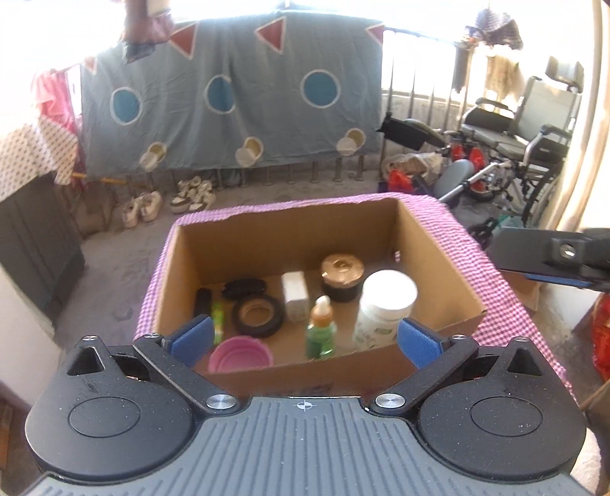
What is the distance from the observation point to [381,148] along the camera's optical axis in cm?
157.5

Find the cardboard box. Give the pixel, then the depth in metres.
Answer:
[430,244], 0.309 metres

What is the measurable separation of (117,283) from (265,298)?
38.36 inches

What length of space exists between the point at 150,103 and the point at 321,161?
101.5 cm

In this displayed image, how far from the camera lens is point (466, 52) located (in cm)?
121.0

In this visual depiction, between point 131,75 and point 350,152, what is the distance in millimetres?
1283

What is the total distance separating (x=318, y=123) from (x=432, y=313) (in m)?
1.331

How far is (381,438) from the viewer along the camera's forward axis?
0.158ft

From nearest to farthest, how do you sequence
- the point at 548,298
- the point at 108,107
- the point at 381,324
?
the point at 381,324 < the point at 548,298 < the point at 108,107

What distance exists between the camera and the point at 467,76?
1.312m

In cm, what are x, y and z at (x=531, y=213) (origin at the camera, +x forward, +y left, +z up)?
(101.6, -104.1, 17.5)

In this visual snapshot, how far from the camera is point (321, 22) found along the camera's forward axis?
1071 mm

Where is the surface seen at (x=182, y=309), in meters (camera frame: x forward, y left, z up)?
(0.294, 0.138, -0.064)

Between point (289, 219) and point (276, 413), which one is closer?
point (276, 413)

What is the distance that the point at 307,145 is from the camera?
148.4cm

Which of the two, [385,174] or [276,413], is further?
[385,174]

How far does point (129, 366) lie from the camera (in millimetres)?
79

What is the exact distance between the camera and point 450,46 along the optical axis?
1.206 m
